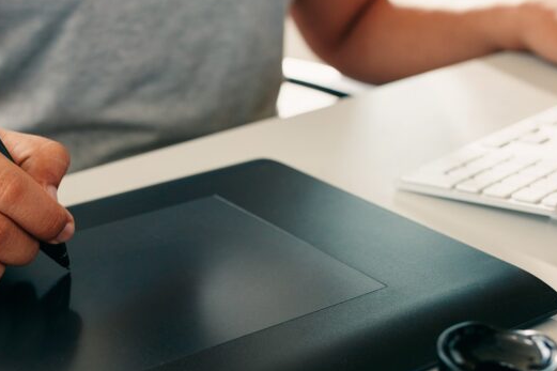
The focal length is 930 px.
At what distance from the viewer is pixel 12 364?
1.49ft

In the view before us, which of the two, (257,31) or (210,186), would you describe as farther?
(257,31)

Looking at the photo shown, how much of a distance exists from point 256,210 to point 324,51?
0.71 m

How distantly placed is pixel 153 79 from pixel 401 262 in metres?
0.56

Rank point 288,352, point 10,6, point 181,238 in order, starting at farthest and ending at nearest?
point 10,6 > point 181,238 > point 288,352

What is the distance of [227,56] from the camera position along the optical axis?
1.09m

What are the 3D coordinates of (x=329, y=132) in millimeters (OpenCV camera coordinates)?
(45, -48, 836)

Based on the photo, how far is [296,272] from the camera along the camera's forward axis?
541 mm

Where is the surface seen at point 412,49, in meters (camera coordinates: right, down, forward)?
(0.16, -0.17, 1.15)

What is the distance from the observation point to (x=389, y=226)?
61cm

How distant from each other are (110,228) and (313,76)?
1.92 feet

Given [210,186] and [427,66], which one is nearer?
[210,186]

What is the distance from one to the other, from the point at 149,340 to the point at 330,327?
9 centimetres

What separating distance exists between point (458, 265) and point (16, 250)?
0.84 ft

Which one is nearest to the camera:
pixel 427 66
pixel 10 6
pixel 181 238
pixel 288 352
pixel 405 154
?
pixel 288 352

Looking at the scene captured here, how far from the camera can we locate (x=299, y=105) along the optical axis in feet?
3.94

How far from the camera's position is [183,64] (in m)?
1.06

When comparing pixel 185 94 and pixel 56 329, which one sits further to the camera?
pixel 185 94

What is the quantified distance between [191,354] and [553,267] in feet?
0.82

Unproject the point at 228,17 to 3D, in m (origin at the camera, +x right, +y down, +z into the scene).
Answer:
(-0.06, -0.19, 1.08)

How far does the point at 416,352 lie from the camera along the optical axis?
471 millimetres

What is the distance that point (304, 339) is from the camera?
46 centimetres

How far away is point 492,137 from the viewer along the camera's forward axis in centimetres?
77
